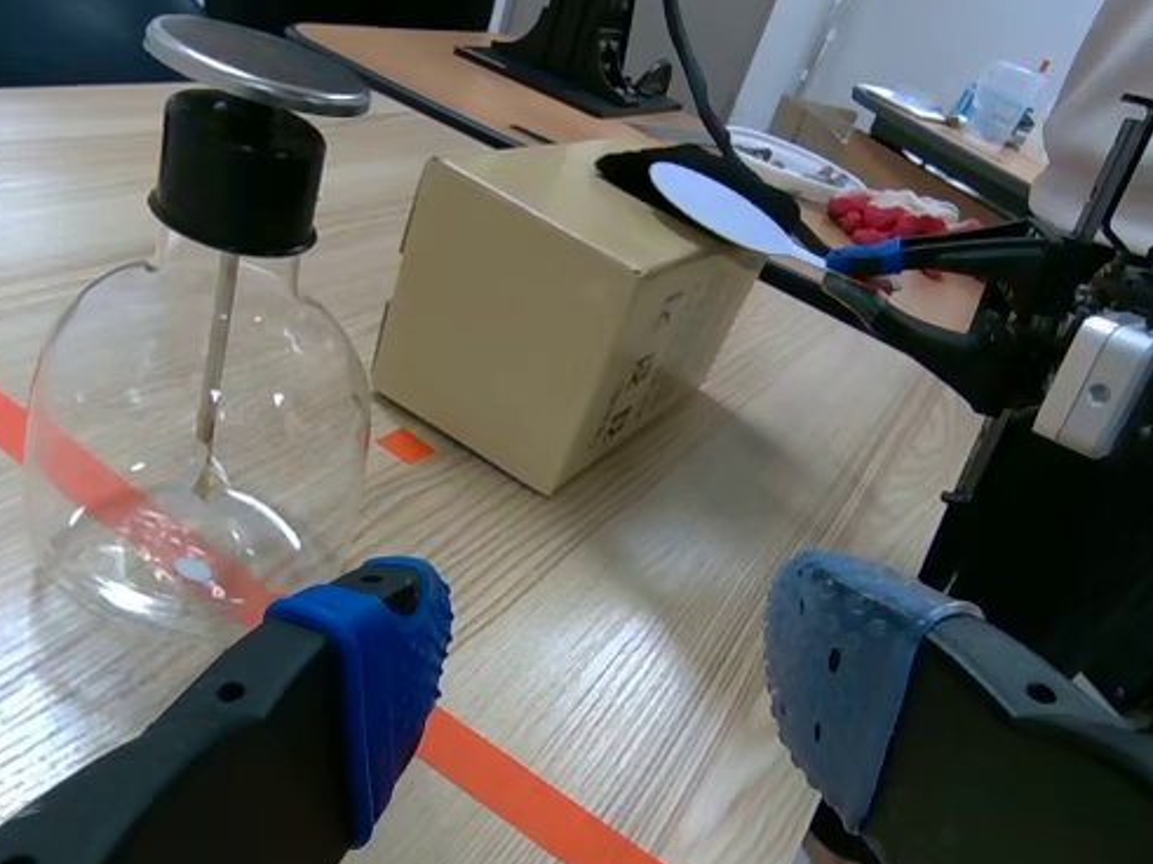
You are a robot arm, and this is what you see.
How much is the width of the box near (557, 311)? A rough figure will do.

approximately 5 inches

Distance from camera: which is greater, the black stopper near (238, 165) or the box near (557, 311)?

the box

